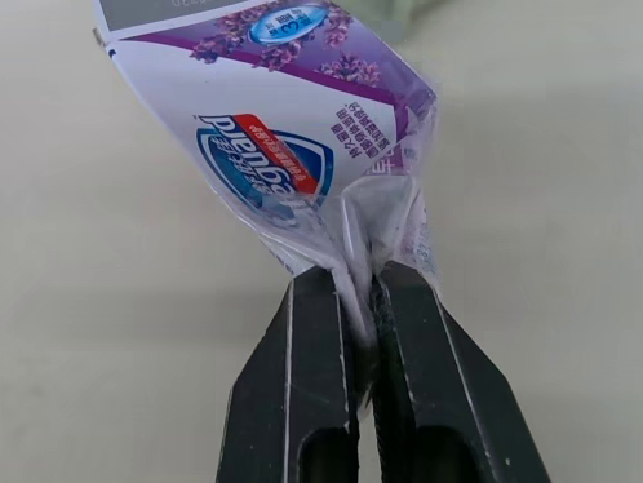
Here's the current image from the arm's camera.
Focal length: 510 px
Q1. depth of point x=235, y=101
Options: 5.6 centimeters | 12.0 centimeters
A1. 12.0 centimeters

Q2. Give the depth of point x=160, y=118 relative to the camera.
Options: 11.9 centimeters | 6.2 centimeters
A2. 11.9 centimeters

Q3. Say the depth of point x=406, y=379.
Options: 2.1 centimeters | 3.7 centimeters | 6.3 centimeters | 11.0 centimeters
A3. 6.3 centimeters

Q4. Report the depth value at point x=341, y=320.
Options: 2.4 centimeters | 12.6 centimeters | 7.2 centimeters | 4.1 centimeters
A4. 7.2 centimeters

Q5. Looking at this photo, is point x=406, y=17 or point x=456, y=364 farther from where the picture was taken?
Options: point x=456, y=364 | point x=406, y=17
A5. point x=406, y=17

